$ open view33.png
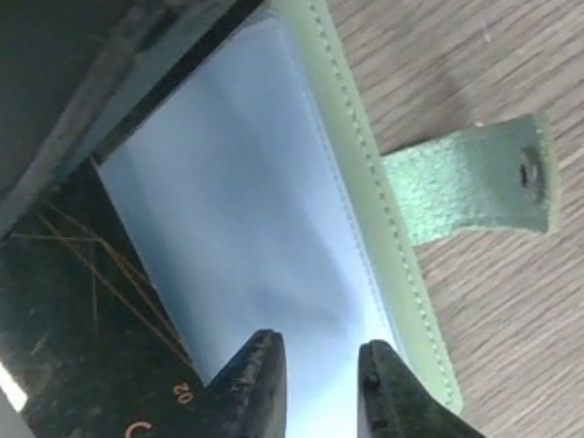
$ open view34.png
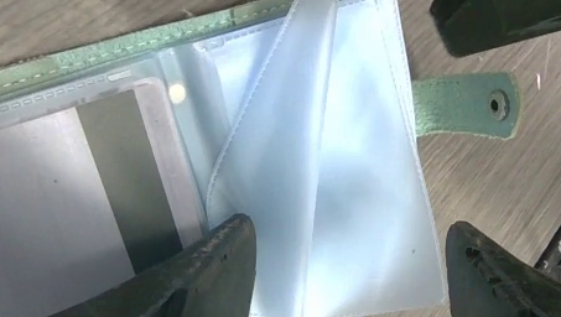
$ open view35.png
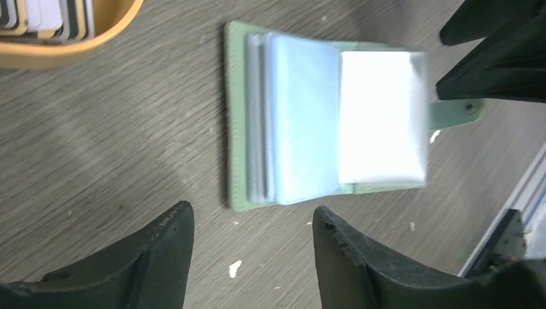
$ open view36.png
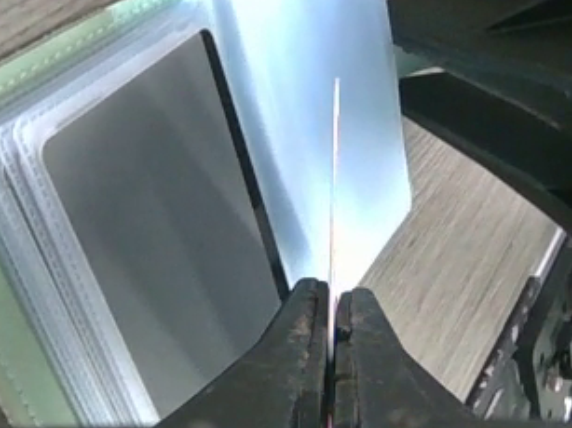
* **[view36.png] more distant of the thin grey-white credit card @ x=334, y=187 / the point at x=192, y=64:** The thin grey-white credit card @ x=334, y=187.
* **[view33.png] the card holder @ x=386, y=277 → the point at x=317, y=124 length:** 1.4 inches.
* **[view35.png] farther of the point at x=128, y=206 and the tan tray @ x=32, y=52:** The point at x=128, y=206.
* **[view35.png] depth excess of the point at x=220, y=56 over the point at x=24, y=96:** 2.2 inches.
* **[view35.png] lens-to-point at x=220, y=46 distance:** 7.7 inches.
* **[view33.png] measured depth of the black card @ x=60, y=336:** 6.2 inches.
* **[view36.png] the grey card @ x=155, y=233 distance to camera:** 6.3 inches.
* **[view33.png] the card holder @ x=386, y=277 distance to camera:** 6.6 inches.
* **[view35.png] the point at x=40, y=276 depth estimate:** 5.7 inches.
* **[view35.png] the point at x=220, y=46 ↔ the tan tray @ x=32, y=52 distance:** 4.0 inches.
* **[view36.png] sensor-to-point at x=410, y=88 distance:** 10.1 inches.
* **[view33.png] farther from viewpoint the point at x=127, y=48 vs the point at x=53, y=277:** The point at x=53, y=277.
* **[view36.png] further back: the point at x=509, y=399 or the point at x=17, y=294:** The point at x=509, y=399.
